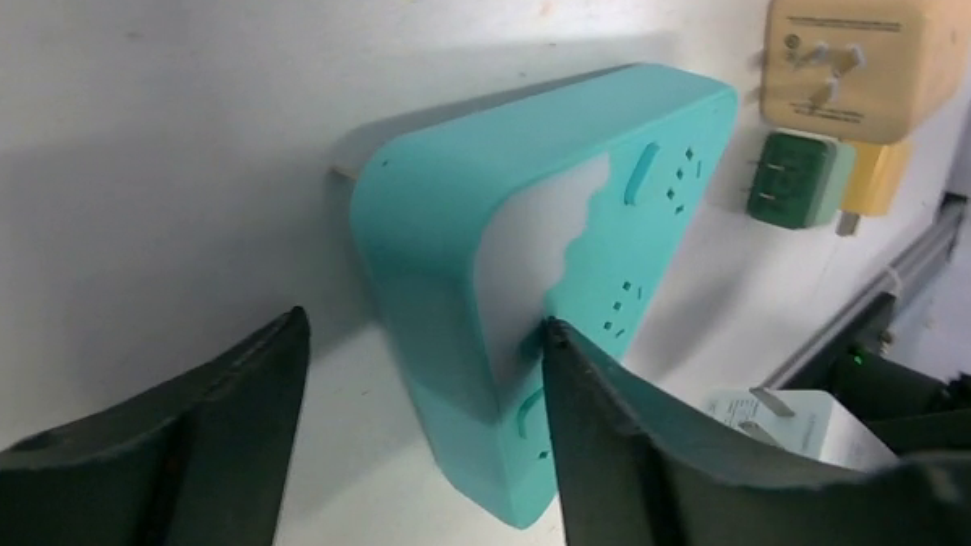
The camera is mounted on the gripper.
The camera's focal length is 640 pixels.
How far does the teal power strip at (514, 214) sit to either side of the jaws? Measure in millimeters. Return JSON. Count right as positive. -> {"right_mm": 18}
If the gripper were to line up with the beige cube plug at (868, 36), would it shift left or right? Return JSON. -> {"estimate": "right"}
How far should the hand move laterally to line up with the yellow block at (879, 169)? Measure in millimeters. Return JSON. Use signs: + is right. -> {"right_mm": 231}
If the gripper moves 300 mm in the direction it points, is it still short of the yellow block at (879, 169), or not? Return JSON. -> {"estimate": false}
Along the gripper's pointing direction, how far is the fingertip plane from the beige cube plug at (868, 36)? Measure in millimeters. Return JSON. -> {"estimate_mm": 127}
